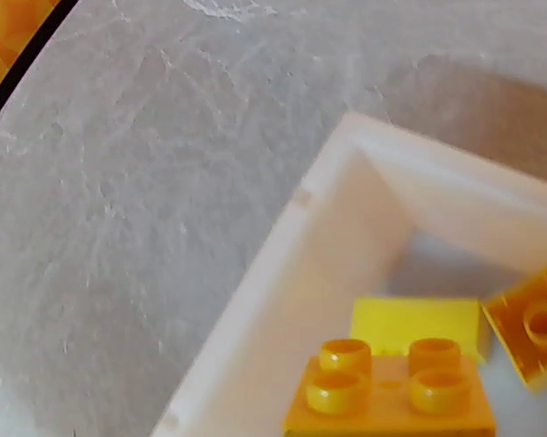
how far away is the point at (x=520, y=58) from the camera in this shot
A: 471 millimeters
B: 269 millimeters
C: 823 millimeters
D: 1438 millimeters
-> B
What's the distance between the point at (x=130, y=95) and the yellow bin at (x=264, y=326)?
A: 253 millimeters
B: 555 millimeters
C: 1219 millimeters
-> A
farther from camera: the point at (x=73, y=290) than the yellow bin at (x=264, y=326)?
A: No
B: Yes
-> B
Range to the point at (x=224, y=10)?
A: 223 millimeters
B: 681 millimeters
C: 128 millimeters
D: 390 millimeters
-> D
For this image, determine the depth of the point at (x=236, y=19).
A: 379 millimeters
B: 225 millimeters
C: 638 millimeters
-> A
